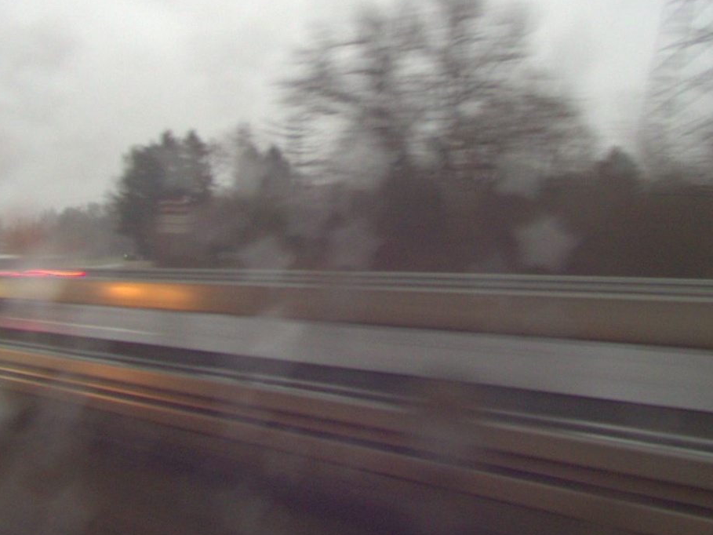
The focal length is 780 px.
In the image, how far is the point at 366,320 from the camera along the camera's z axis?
3850mm

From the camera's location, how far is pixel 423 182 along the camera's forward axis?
4475cm

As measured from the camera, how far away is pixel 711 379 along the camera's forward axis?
2861mm

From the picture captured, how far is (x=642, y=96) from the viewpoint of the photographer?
5345 cm

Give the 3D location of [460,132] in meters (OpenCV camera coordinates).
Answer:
(5.21, -6.61, 39.58)

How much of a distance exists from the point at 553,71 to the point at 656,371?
44.0m

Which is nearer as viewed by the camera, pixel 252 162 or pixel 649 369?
pixel 649 369

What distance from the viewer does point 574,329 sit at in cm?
316

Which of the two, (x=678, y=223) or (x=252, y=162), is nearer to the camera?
(x=678, y=223)

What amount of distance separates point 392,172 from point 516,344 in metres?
39.8

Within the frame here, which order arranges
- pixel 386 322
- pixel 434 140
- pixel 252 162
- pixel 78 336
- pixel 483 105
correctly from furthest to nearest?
pixel 252 162 > pixel 434 140 > pixel 483 105 > pixel 78 336 > pixel 386 322

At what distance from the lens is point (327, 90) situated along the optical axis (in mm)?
39846

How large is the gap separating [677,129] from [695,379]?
41.0 metres

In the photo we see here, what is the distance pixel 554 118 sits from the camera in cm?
4117

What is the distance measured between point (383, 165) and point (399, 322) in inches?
1571

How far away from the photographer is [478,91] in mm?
45503

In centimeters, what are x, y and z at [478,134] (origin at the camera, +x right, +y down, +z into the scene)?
(617, -655, 3967)

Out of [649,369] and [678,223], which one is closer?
[649,369]

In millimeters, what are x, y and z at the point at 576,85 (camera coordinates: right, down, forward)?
(12424, -10093, 44729)

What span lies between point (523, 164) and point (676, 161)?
20.9 ft

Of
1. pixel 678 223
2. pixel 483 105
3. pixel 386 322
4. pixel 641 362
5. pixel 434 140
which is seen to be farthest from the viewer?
pixel 434 140

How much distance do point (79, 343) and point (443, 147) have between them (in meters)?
29.9

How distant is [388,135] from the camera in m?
43.0
